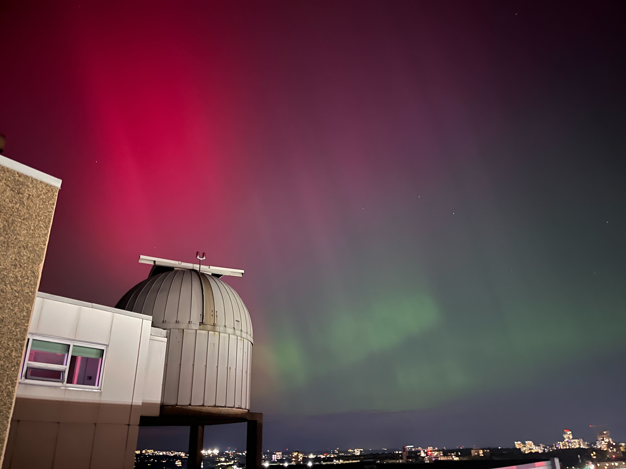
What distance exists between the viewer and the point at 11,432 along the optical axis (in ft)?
29.3

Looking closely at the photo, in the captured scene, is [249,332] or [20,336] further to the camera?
[249,332]

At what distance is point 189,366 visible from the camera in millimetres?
13898

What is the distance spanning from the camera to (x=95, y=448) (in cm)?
982

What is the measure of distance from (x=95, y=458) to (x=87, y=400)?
1.38 m

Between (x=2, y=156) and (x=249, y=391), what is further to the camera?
(x=249, y=391)

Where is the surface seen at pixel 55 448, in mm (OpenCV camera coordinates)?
(-6071, 5049, 9320)

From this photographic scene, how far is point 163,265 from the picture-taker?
672 inches

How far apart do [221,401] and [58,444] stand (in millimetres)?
5652

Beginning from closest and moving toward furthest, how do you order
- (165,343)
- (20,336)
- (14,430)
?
(20,336) < (14,430) < (165,343)

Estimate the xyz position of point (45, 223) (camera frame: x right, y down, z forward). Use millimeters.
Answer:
(-3286, -134, 4852)

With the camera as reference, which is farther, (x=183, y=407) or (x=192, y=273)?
(x=192, y=273)

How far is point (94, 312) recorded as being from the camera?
421 inches

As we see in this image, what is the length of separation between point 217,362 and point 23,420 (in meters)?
6.25

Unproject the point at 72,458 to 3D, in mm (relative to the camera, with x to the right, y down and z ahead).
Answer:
(-5775, 5373, 9484)

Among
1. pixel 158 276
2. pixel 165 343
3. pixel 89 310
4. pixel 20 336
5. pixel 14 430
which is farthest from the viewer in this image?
pixel 158 276

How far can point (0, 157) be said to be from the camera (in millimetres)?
4562

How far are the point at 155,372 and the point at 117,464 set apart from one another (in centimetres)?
252

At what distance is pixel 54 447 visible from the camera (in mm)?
9312

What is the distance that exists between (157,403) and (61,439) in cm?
268

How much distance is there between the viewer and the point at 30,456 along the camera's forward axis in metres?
8.98

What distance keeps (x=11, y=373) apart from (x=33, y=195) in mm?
2055

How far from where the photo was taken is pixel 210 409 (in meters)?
13.9
